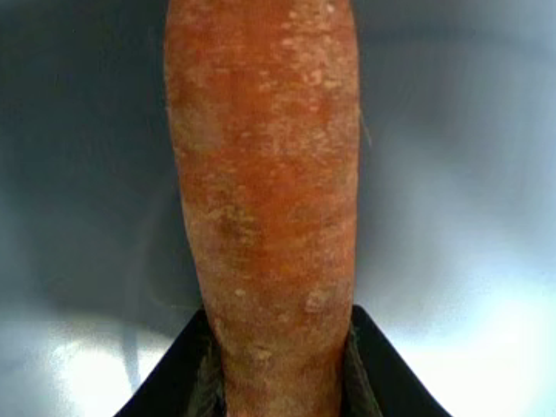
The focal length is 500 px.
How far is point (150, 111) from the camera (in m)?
0.09
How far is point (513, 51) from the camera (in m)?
0.09
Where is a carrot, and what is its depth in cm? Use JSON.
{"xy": [261, 59], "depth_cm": 6.5}
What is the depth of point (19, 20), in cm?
8.2
